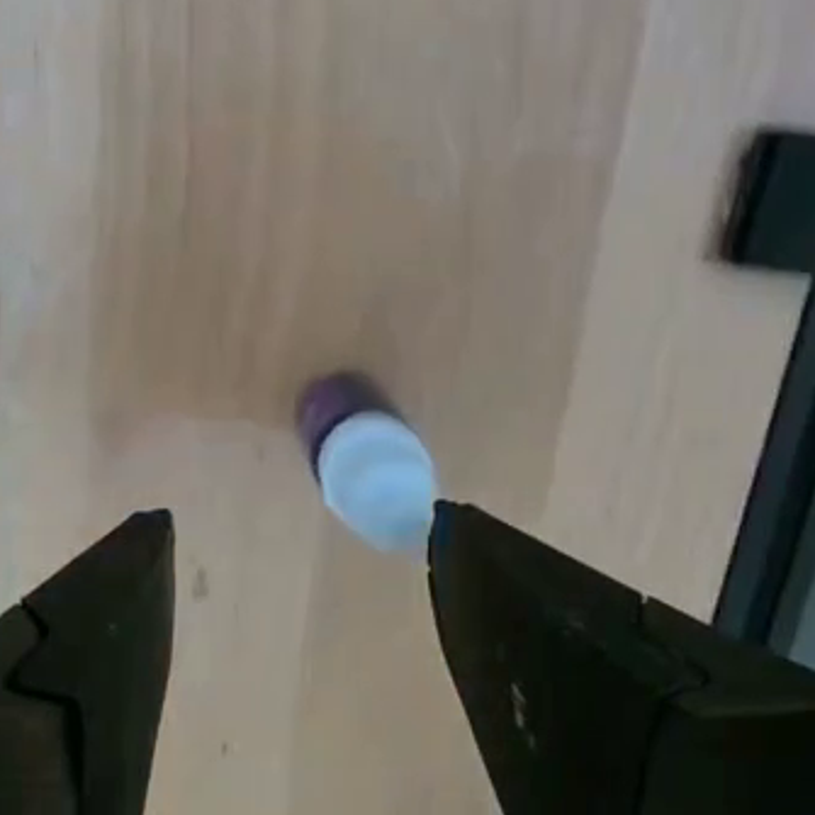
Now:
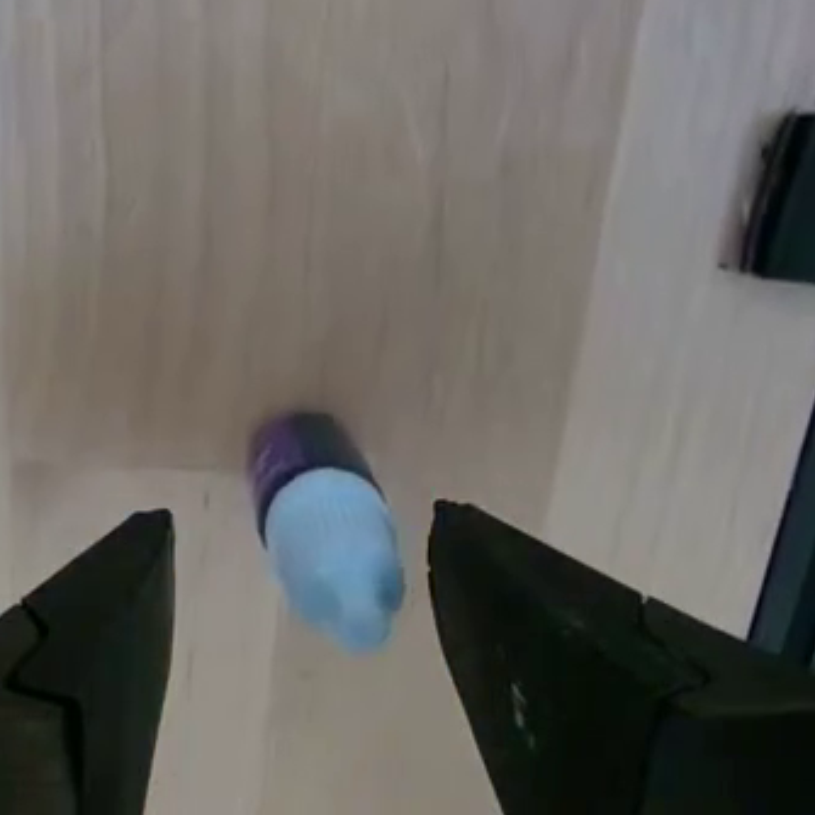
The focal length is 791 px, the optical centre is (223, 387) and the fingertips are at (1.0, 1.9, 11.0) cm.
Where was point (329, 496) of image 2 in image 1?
[374, 434]
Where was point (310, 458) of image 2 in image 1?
[354, 407]
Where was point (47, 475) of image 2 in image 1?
[122, 422]
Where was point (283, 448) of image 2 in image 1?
[329, 401]
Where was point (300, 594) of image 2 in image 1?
[349, 514]
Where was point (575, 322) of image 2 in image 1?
[579, 302]
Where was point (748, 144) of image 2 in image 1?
[728, 155]
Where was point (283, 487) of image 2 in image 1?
[331, 431]
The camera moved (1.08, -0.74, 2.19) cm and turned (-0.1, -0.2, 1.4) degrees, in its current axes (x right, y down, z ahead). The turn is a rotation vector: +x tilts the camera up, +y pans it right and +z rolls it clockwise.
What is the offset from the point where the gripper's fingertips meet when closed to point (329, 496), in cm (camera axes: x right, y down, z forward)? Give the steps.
Same point in image 1: (374, 434)
Lens distortion: small
With the camera's turn undone = (374, 434) rotated by (0.1, 0.2, -1.4) degrees = (378, 429)
Shift in y = 429 - 496 = -67 px
Pixels from centre = 429 - 387 = 42 px
Depth = (focal length * move down - pixels from centre * move ahead) / shift = (791 * (-0.74) - 42 * 2.19) / (-67) = (-585.34 - 91.98) / (-67) = -677.32 / (-67) = 10.1 cm
Right of the camera = (x - centre x) * depth / focal length = (329 - 223) * 10.1 / 791 = 1.4 cm
Down from the camera = (y - centre y) * depth / focal length = (496 - 387) * 10.1 / 791 = 1.4 cm
From the fingertips = (right, down, depth) - fingertips = (1.4, 1.4, 10.1) - (1.0, 1.9, 11.0) = (0.4, -0.5, -0.9) cm
Is that point where the fingertips would close? yes
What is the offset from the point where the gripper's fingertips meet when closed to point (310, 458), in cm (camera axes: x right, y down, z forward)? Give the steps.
Same point in image 1: (354, 407)
Lens distortion: small
With the camera's turn undone = (354, 407) rotated by (0.1, 0.2, -1.4) degrees = (357, 402)
Shift in y = 402 - 458 = -56 px
Pixels from centre = 402 - 387 = 15 px
Depth = (focal length * move down - pixels from centre * move ahead) / shift = (791 * (-0.74) - 15 * 2.19) / (-56) = (-585.34 - 32.85) / (-56) = -618.19 / (-56) = 11.0 cm
Right of the camera = (x - centre x) * depth / focal length = (310 - 223) * 11.0 / 791 = 1.2 cm
Down from the camera = (y - centre y) * depth / focal length = (458 - 387) * 11.0 / 791 = 1.0 cm
From the fingertips = (right, down, depth) - fingertips = (1.2, 1.0, 11.0) - (1.0, 1.9, 11.0) = (0.2, -0.9, 0.0) cm
Is that point where the fingertips would close? yes
